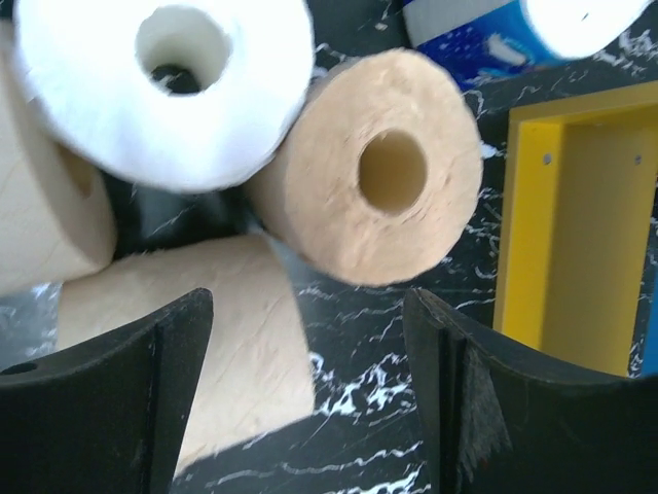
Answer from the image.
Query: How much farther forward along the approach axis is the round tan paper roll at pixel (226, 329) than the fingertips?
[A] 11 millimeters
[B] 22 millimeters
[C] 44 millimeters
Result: [A]
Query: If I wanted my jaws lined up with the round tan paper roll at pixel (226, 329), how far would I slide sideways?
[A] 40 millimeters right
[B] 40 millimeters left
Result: [B]
